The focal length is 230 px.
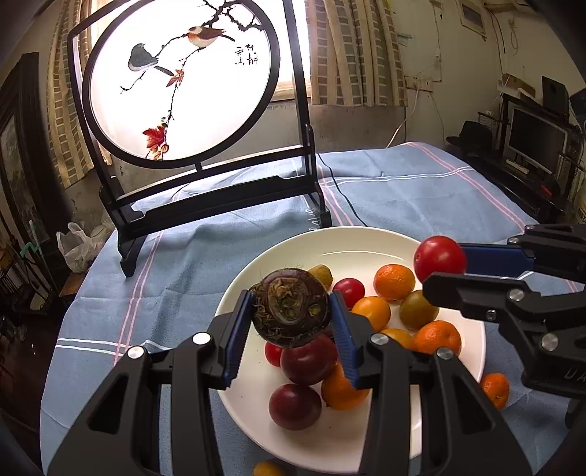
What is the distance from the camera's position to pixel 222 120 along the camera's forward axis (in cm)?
27.8

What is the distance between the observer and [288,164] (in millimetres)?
501

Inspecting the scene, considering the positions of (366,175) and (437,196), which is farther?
(366,175)

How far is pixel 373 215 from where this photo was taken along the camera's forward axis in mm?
339

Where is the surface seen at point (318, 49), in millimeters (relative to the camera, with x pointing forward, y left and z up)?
(622, -109, 731)

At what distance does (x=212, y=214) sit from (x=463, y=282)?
35.0cm

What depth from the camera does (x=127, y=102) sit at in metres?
0.210

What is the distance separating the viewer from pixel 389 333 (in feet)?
0.507

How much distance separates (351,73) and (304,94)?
1.941 ft

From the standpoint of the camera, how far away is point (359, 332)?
8.2 cm

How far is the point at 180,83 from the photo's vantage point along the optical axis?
0.226m

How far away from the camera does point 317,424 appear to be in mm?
132

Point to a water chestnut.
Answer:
(291, 308)

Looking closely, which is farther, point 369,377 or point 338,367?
point 338,367

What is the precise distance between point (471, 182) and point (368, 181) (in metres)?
0.255

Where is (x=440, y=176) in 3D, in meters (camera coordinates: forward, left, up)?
(0.418, -0.345, 0.147)

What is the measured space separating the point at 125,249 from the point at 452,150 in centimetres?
145.7
